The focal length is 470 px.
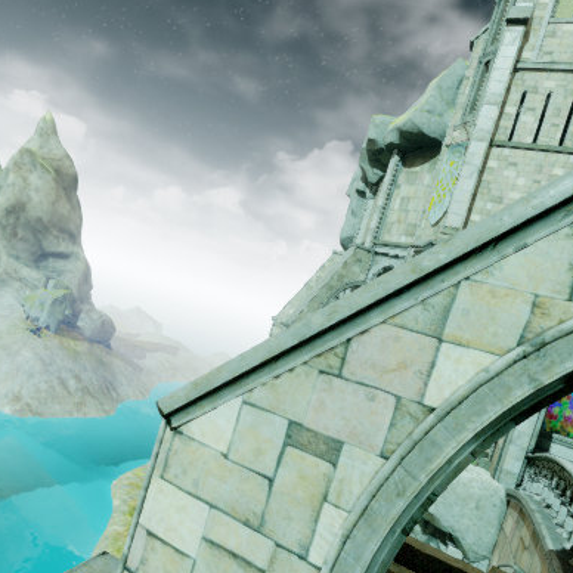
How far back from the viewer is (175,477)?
4.52m

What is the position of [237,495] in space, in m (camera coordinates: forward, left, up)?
(4.30, 0.48, -1.97)

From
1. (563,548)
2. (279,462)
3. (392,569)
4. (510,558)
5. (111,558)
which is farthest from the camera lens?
(510,558)

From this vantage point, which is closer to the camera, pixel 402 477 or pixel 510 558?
pixel 402 477

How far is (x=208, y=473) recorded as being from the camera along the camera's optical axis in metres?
4.42

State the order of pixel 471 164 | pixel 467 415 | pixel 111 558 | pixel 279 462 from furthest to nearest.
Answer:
pixel 471 164 → pixel 111 558 → pixel 279 462 → pixel 467 415

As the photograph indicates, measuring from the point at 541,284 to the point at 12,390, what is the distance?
48.4 metres

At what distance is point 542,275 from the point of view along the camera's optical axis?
3.87 m

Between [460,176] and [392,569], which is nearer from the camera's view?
[392,569]

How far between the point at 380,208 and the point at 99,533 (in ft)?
88.1

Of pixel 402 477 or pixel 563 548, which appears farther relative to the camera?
pixel 563 548

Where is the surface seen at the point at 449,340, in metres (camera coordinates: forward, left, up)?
(3.98, -1.26, -0.44)

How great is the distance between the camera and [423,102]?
2970 centimetres

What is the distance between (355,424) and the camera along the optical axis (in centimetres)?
409

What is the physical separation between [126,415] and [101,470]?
1264cm

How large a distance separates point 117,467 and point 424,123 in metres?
35.1

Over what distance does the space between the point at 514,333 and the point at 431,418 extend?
89cm

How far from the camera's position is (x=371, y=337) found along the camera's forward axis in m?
4.16

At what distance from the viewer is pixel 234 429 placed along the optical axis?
14.5 feet

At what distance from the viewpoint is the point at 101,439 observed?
45.8 meters

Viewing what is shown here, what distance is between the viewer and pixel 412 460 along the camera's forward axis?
3905 mm

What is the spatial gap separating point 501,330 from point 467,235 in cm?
77

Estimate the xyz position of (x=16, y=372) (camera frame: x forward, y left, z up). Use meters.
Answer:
(43.20, 26.85, -8.63)
